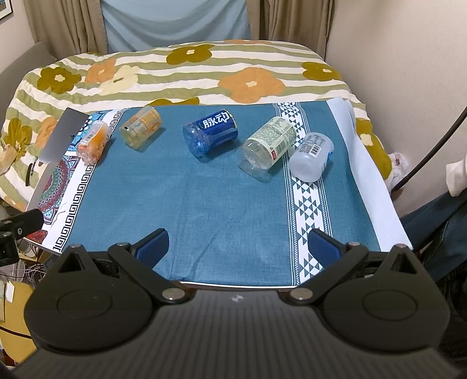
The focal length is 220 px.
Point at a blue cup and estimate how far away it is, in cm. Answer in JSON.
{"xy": [210, 134], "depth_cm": 36.6}
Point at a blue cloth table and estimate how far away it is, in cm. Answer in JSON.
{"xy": [204, 198], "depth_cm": 35.4}
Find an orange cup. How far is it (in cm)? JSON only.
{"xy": [93, 141], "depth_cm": 37.7}
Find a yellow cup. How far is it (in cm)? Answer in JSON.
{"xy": [141, 126], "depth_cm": 39.5}
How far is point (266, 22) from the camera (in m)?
1.23
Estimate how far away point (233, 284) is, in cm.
27.2
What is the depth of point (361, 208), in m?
0.31
